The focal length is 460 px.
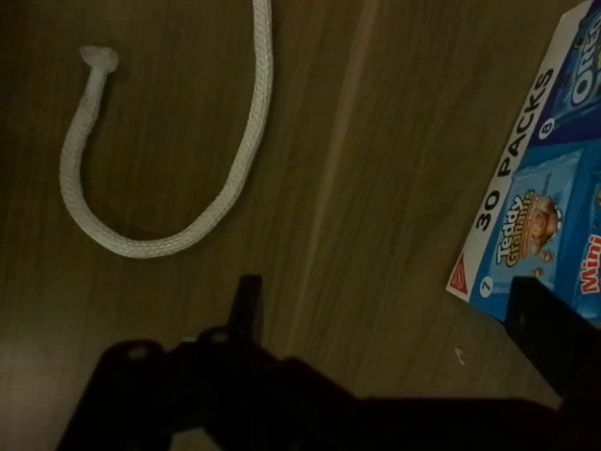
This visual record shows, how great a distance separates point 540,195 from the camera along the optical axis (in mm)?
311

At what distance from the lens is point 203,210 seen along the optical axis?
35.9cm

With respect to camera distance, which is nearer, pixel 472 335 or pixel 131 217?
pixel 131 217

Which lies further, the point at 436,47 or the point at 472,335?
the point at 472,335

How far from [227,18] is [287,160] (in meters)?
0.113

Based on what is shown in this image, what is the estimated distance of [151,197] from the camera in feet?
1.160

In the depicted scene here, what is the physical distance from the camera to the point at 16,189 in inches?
13.49

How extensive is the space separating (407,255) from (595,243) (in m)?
0.149

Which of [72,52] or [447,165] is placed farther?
[447,165]

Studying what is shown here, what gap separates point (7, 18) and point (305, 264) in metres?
0.279

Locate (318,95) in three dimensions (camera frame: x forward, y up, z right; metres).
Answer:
(0.355, 0.100, 0.014)

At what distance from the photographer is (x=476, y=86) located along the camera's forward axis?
36.7cm

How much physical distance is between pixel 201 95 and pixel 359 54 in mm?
124

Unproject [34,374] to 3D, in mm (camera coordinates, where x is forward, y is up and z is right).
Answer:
(366, -119, -212)

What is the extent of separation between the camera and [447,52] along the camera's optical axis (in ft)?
1.180

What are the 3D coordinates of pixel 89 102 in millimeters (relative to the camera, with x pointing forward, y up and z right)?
(328, 88, -151)

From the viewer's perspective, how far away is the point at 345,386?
1.287 feet

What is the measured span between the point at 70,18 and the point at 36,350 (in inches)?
9.98

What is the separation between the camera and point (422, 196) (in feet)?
1.228

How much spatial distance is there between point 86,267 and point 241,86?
184 millimetres

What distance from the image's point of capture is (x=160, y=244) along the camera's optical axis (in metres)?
0.353
